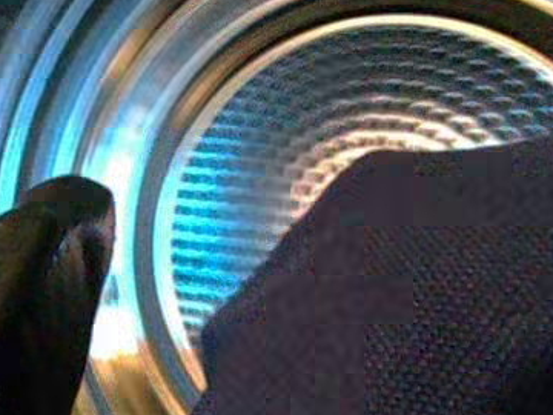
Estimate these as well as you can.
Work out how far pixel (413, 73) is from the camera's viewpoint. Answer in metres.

roughly 0.437 meters

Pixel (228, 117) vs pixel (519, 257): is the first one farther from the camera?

yes

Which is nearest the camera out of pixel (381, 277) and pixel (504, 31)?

pixel (381, 277)

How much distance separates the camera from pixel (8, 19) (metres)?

roughly 0.430 meters

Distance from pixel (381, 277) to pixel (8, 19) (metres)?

roughly 0.435 meters

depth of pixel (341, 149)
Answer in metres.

roughly 0.457 meters

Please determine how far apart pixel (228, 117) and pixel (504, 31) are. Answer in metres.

roughly 0.198 meters

